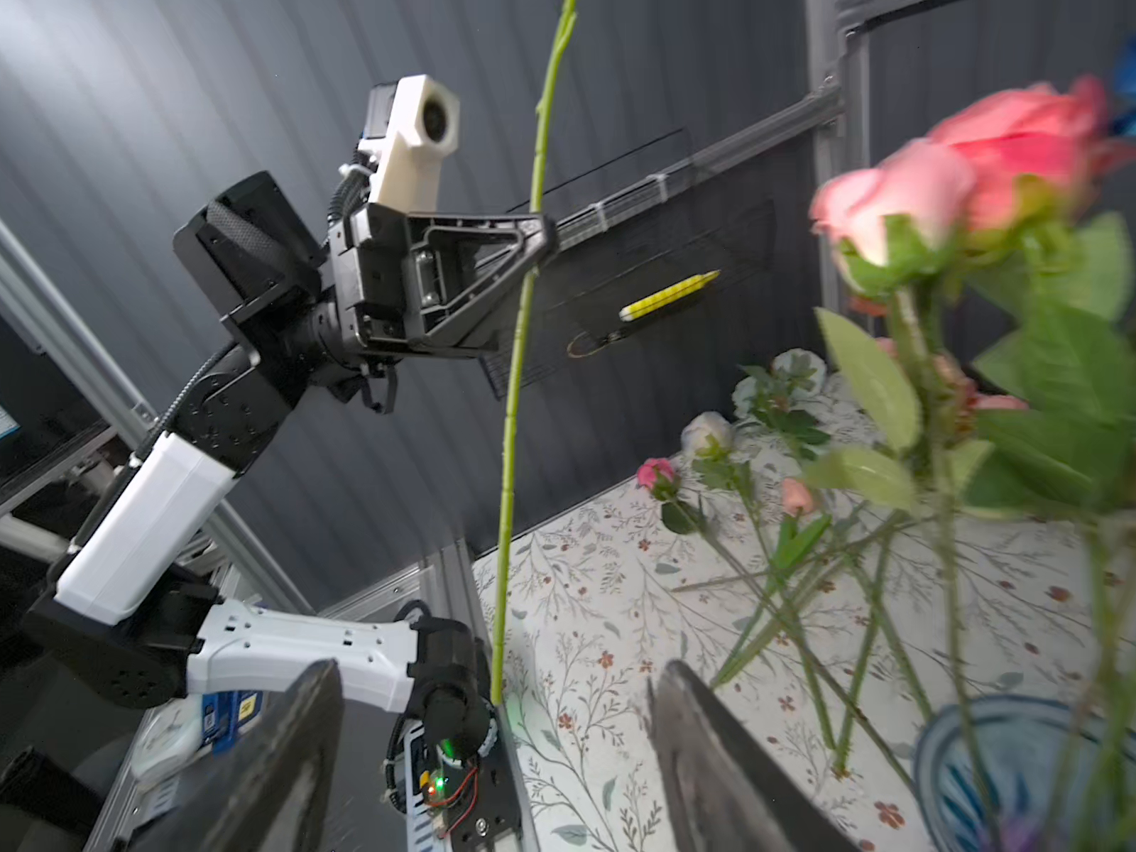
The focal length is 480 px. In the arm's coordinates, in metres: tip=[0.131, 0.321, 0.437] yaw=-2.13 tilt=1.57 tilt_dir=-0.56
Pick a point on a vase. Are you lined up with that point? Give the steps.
Vase: at (1022, 753)
Going straight down, the gripper lands: below the picture
Gap right in the picture: about 0.178 m
Gap up in the picture: about 0.066 m
Picture right, in the arm's axes = (cos(yaw), sin(yaw)) = (cos(-2.13), sin(-2.13)) = (-0.531, -0.848)
Picture up, in the arm's axes = (-sin(yaw), cos(yaw)) = (0.848, -0.531)
Move = gap right * picture right + gap up * picture up = 0.178 * (-0.531, -0.848) + 0.066 * (0.848, -0.531) = (-0.039, -0.186) m
Target = tip + move = (0.131, 0.321) + (-0.039, -0.186) = (0.092, 0.135) m
Length of the move = sqrt((-0.039)^2 + (-0.186)^2) = 0.190 m
Lined up (within 0.02 m)? 0.190 >= 0.02, so no
